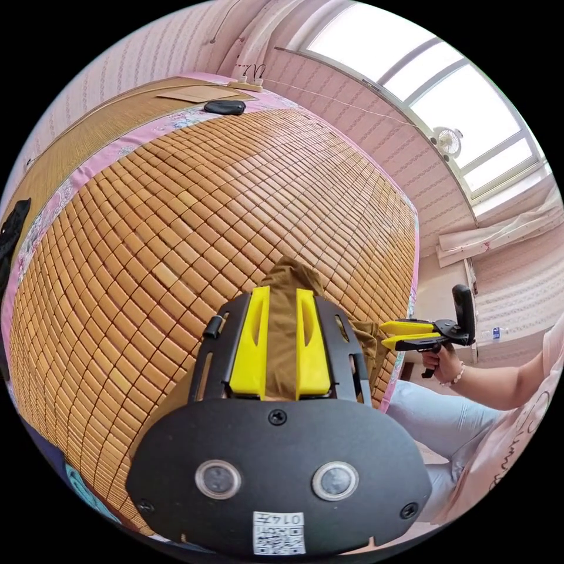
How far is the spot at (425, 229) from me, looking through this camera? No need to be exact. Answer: About 127 cm.
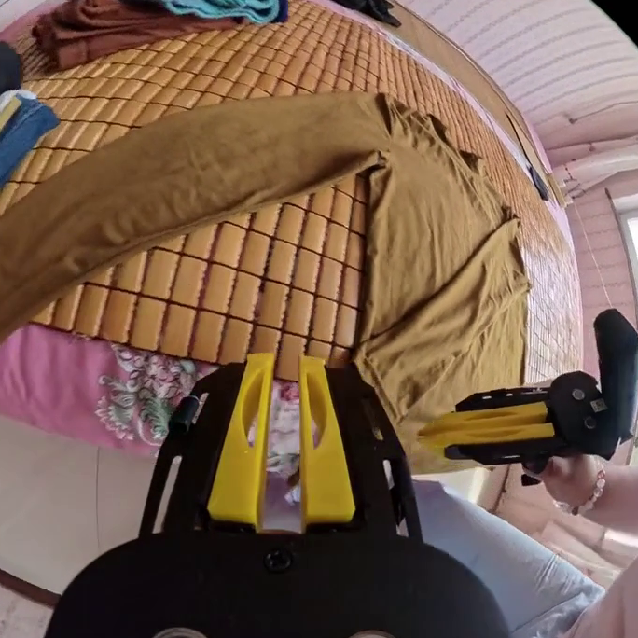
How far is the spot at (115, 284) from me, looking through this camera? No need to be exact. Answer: About 19 cm.
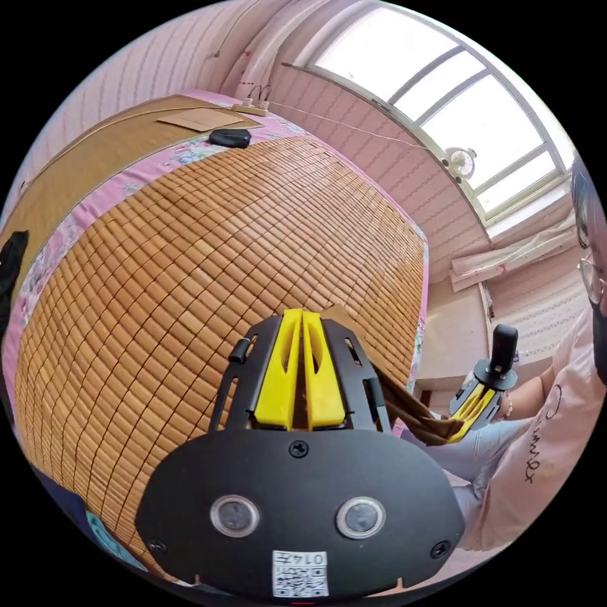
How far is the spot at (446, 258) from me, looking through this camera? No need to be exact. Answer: About 143 cm.
